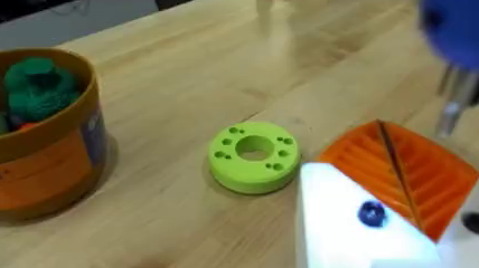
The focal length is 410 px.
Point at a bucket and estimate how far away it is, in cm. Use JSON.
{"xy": [21, 173], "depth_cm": 30.6}
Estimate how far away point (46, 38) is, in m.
1.318
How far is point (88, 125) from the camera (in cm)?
33.5
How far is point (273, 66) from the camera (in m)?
0.564
